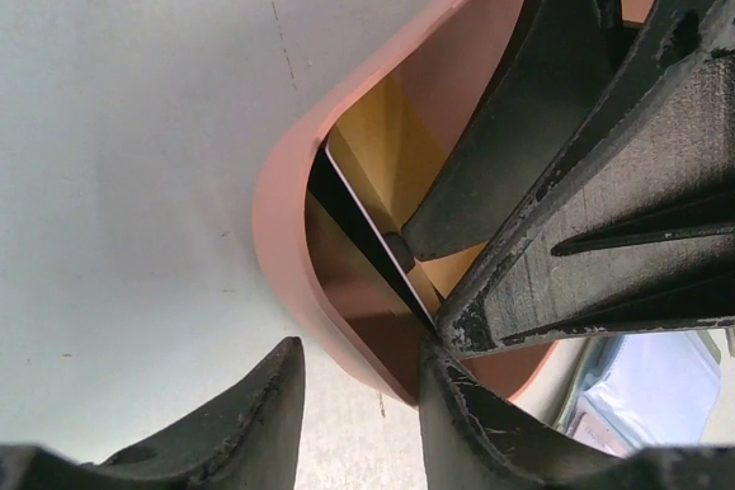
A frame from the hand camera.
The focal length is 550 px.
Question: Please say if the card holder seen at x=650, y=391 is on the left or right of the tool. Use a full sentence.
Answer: Relative to my fingers, the card holder seen at x=650, y=391 is on my right.

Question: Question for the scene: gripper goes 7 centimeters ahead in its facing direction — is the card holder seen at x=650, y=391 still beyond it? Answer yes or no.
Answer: No.

